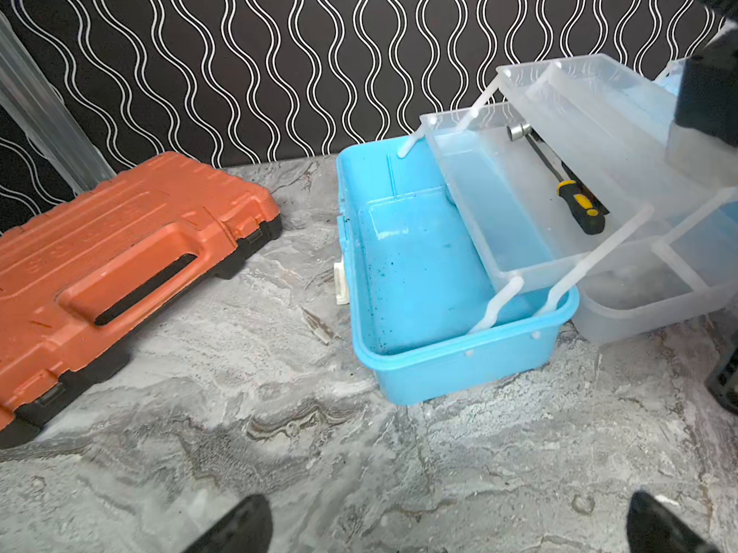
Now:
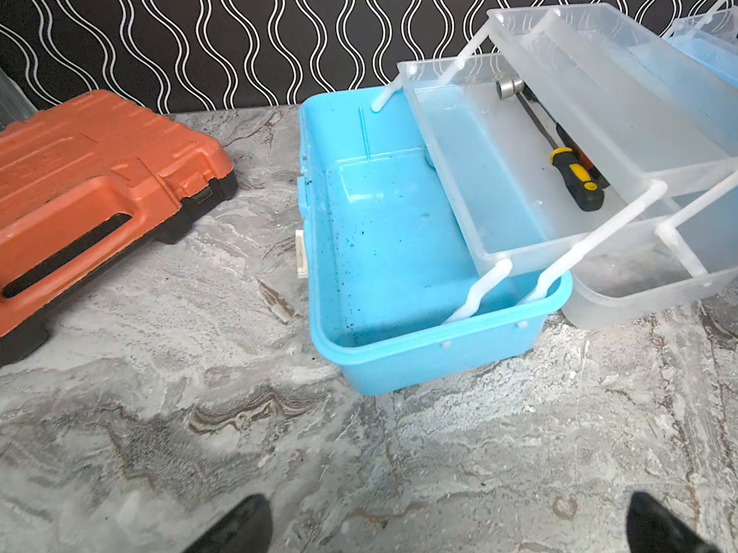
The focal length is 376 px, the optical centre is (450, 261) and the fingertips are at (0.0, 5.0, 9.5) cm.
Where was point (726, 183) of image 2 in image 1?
[711, 203]
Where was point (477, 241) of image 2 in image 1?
[492, 261]
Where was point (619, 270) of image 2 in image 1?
[628, 288]
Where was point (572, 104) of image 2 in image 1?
[574, 142]
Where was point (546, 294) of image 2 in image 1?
[556, 307]
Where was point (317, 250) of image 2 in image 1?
[356, 277]
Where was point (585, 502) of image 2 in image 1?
[602, 500]
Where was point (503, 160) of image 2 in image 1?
[514, 193]
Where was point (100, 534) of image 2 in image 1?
[175, 526]
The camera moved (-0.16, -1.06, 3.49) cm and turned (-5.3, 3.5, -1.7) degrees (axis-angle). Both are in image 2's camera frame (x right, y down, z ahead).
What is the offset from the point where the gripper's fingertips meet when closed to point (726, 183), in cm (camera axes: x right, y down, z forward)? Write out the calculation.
Match in image 1: (711, 203)
Lens distortion: small
With the camera's turn undone = (711, 203) rotated by (5.3, -3.5, 1.7) degrees = (684, 177)
Parallax in x = 684 - 726 = -42 px
Pixels from centre = 684 - 450 = 234 px
Depth = (focal length × move right - pixels from centre × move ahead) / parallax = (376 × (-0.16) - 234 × 3.49) / (-42) = (-60.16 - 816.66) / (-42) = -876.82 / (-42) = 20.9 cm
Right of the camera ≈ 15.4 cm
Down from the camera ≈ -4.0 cm
Offset = (right, down, depth) - fingertips = (15.4, -4.0, 20.9) - (0.0, 5.0, 9.5) = (15.4, -9.0, 11.4) cm
Between the fingers? no
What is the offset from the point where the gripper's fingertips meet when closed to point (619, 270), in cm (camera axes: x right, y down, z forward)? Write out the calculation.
Match in image 1: (628, 288)
Lens distortion: small
With the camera's turn undone = (628, 288) rotated by (5.3, -3.5, 1.7) degrees = (600, 258)
Parallax in x = 600 - 619 = -19 px
Pixels from centre = 600 - 450 = 150 px
Depth = (focal length × move right - pixels from centre × move ahead) / parallax = (376 × (-0.16) - 150 × 3.49) / (-19) = (-60.16 - 523.5) / (-19) = -583.66 / (-19) = 30.7 cm
Right of the camera = (x - centre x) × depth / focal length = (619 - 450) × 30.7 / 376 = 13.8 cm
Down from the camera = (y - centre y) × depth / focal length = (270 - 261) × 30.7 / 376 = 0.7 cm
Offset = (right, down, depth) - fingertips = (13.8, 0.7, 30.7) - (0.0, 5.0, 9.5) = (13.8, -4.3, 21.2) cm
Between the fingers? no
